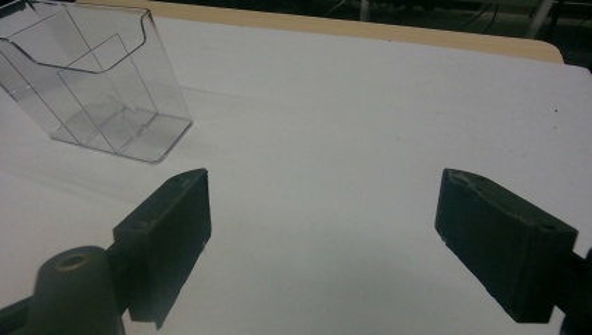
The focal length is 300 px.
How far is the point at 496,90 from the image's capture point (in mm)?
285

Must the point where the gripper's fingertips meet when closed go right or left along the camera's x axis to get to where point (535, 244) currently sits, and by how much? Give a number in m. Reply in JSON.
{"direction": "right", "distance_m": 0.041}

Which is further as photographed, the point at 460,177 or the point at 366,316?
the point at 366,316

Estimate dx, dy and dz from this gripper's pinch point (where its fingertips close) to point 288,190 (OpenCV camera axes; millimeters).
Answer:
(-14, 11, 112)

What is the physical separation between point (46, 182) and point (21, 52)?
0.104 meters

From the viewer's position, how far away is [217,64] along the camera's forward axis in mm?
348

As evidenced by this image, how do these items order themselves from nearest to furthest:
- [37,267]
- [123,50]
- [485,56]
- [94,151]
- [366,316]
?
[366,316] → [37,267] → [123,50] → [94,151] → [485,56]

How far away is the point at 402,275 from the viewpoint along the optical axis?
17.9cm

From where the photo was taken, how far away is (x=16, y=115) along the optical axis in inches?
12.25

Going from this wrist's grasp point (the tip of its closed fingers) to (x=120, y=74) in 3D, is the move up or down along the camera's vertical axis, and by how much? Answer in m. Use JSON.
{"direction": "up", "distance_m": 0.067}

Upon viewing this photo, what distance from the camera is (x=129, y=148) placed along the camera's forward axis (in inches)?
10.42

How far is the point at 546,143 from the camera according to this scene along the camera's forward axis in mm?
239

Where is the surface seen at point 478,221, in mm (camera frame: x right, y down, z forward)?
(48, 14, 78)

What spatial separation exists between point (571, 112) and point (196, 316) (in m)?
0.334

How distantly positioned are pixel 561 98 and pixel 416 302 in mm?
244

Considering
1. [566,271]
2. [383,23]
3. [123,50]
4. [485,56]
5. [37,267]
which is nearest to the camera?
[566,271]

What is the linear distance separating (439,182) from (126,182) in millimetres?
239

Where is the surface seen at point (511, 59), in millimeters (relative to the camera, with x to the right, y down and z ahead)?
(226, -113, 315)

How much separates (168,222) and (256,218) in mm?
143

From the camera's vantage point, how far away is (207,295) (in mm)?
178

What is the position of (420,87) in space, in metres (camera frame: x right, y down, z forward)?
(0.122, -0.078, 0.294)

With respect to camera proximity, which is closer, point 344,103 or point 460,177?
point 460,177

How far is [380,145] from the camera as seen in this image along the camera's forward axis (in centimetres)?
24.7

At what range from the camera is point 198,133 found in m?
0.272

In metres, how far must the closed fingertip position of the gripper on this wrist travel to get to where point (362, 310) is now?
0.096

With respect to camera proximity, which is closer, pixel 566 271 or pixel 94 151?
pixel 566 271

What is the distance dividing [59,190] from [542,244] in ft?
0.971
